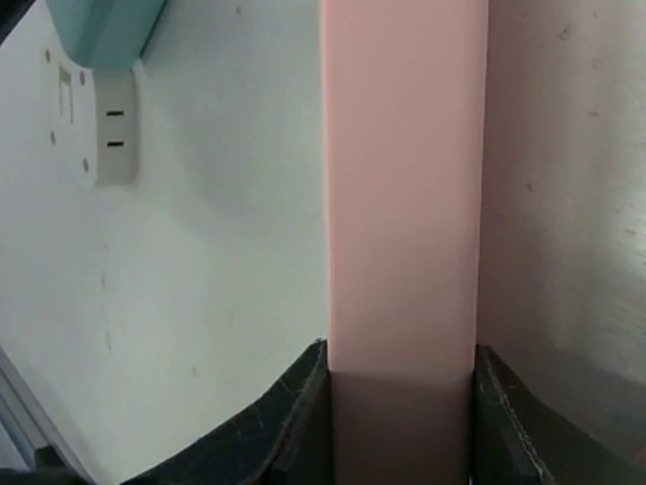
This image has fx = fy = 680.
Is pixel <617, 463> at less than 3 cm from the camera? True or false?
false

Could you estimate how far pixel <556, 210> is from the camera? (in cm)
Estimated at 13.4 cm.

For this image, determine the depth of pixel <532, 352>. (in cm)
14.5 cm from the camera.

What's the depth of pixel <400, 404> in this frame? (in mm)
122 mm.

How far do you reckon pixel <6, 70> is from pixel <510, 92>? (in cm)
~37.3 cm

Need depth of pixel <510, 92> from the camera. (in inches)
The camera is 5.5 in from pixel <510, 92>.

